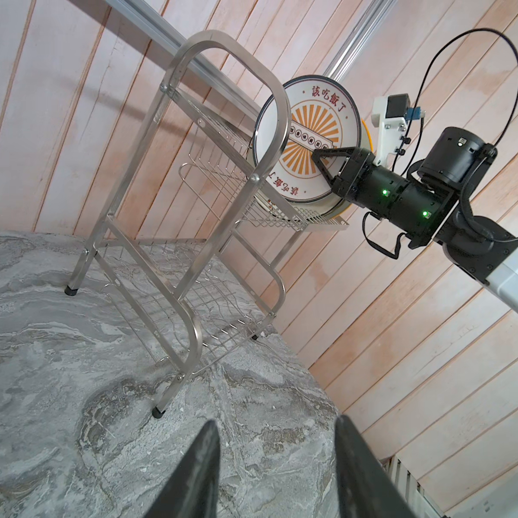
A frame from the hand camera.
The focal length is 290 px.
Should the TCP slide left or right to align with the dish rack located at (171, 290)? left
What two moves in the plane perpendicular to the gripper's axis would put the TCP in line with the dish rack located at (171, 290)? 5.2 inches to the left and 4.1 inches down
